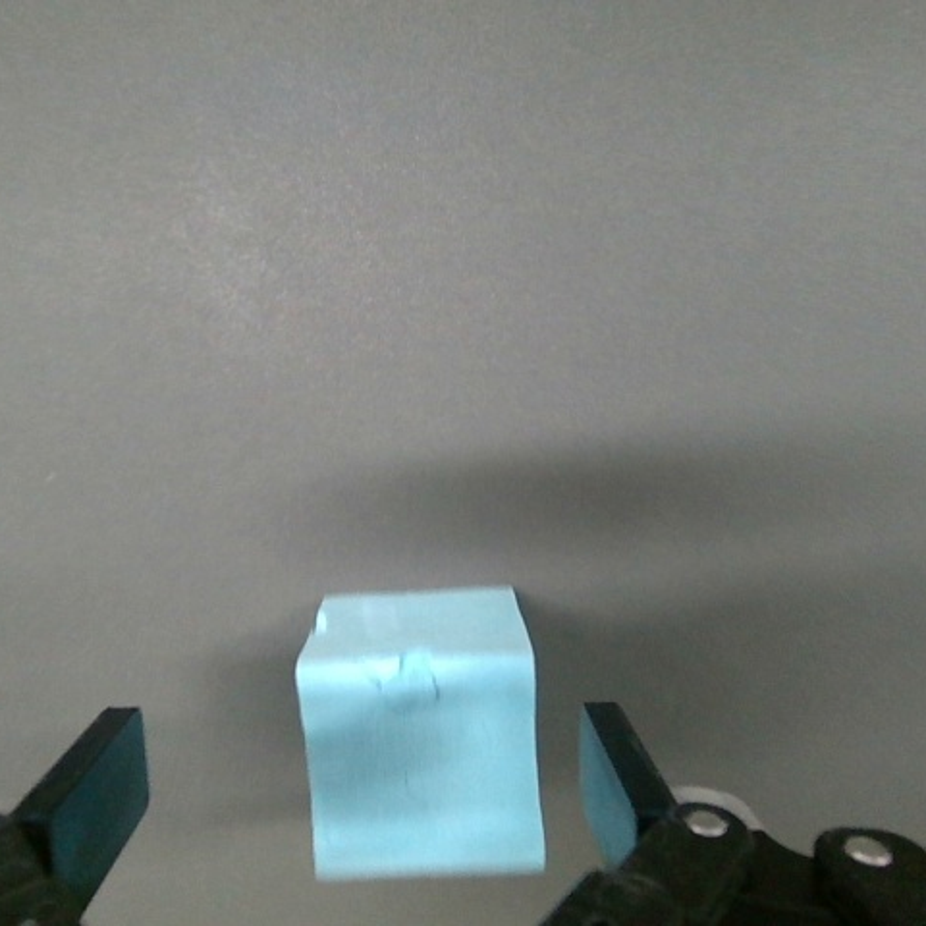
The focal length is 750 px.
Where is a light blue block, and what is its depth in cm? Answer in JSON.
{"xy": [413, 680], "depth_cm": 18.1}
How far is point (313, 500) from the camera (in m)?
0.240
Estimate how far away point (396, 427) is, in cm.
23.6
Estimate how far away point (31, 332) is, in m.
0.236
